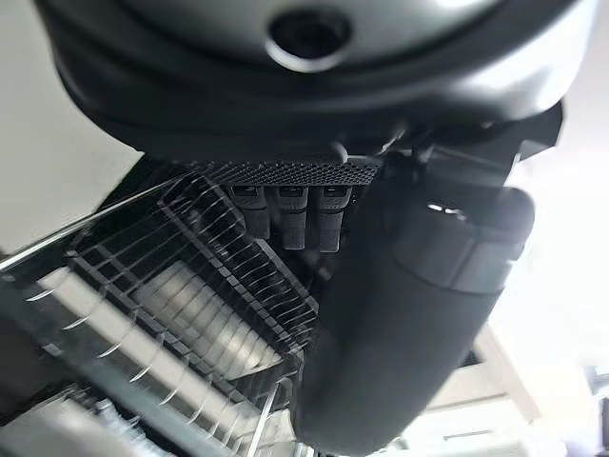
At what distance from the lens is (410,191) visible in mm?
60

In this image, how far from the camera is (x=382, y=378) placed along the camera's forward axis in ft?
0.202

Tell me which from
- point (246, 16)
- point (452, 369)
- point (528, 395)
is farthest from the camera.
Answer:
point (528, 395)

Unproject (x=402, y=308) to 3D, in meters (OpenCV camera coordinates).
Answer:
(0.018, 0.014, 0.060)

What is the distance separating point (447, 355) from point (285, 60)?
6.3cm

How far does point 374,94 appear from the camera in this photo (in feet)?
0.168

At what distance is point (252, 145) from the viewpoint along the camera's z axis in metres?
0.061

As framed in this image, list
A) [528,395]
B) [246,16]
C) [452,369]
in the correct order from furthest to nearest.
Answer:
[528,395], [452,369], [246,16]

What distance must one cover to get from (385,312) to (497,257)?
0.079 ft

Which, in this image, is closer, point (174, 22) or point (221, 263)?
point (174, 22)

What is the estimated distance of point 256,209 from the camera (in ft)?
0.464

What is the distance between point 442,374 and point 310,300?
461 millimetres

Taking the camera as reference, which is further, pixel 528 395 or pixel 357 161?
pixel 528 395

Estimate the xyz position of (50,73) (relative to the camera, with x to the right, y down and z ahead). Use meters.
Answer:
(-0.350, -0.219, 0.371)

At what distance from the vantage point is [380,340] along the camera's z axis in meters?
0.061

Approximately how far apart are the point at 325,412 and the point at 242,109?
0.076 metres

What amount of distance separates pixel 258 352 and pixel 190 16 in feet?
1.858

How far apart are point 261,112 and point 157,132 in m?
0.024

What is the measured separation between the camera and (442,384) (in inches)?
2.49

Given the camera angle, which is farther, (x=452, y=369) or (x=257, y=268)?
(x=257, y=268)

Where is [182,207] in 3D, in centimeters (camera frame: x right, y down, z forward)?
(-21.7, -5.3, 46.0)

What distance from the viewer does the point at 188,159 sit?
0.218ft

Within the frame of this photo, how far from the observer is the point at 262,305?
540 millimetres
